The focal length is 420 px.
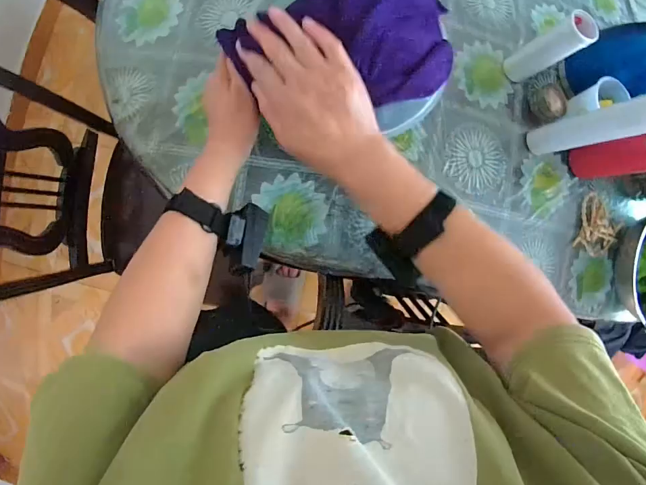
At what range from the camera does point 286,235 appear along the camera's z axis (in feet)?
1.986

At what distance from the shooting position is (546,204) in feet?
2.096

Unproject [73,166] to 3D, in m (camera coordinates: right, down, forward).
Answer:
(-0.561, -0.168, 0.804)

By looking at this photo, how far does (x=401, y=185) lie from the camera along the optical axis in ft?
1.173

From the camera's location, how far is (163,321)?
342 mm

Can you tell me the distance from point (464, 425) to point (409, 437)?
35mm

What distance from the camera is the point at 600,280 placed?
2.162 feet

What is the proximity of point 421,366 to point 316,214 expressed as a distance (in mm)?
343

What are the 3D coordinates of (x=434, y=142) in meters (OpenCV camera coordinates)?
(0.172, -0.155, 0.616)

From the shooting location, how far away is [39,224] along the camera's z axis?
49.42 inches

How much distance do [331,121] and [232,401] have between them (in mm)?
253

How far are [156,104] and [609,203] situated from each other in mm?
811

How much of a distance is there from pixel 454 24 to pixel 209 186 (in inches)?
20.01

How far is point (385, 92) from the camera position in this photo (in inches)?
15.18

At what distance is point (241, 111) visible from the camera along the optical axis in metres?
0.409

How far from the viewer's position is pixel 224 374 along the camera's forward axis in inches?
10.79

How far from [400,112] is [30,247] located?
31.74 inches

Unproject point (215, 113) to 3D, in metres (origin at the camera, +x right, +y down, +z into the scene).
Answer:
(-0.110, -0.132, 0.402)
